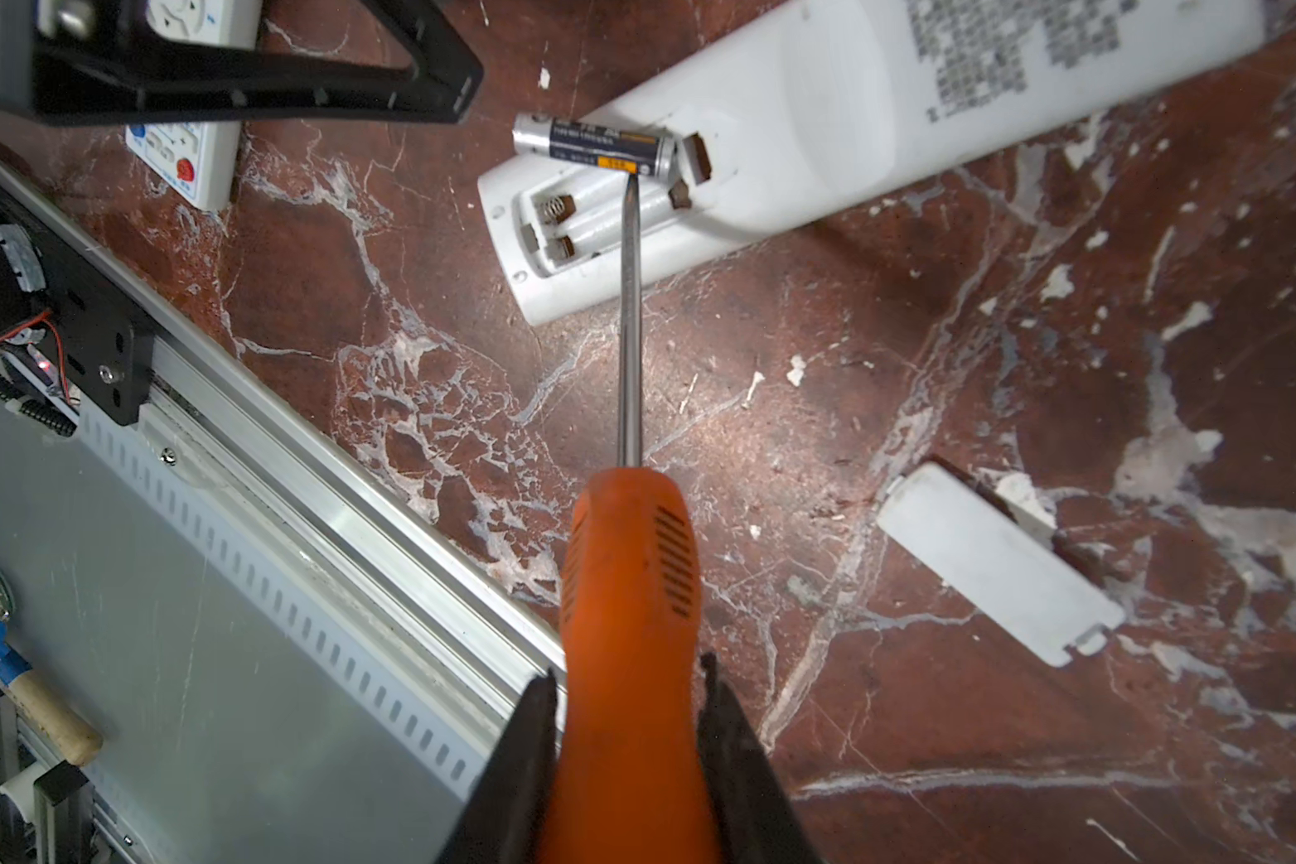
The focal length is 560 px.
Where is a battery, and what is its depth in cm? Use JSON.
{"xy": [544, 137], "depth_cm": 14.9}
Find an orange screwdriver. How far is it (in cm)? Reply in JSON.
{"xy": [627, 820], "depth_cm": 6.3}
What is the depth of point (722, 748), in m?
0.07
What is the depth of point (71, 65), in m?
0.09
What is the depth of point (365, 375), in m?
0.24
